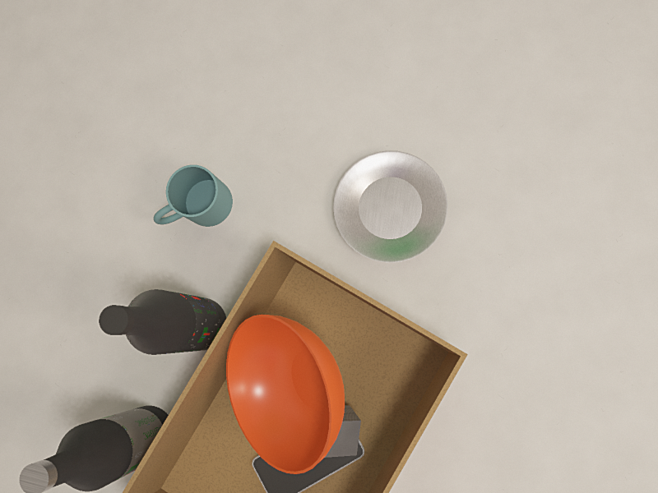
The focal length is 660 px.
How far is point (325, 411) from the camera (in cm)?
78.4
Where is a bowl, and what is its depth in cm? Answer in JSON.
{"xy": [284, 392], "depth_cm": 82.8}
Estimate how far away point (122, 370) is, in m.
0.95
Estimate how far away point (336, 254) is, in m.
0.94
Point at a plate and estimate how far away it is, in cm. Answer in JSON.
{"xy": [390, 206], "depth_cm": 93.9}
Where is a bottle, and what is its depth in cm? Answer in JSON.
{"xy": [165, 322], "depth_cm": 73.0}
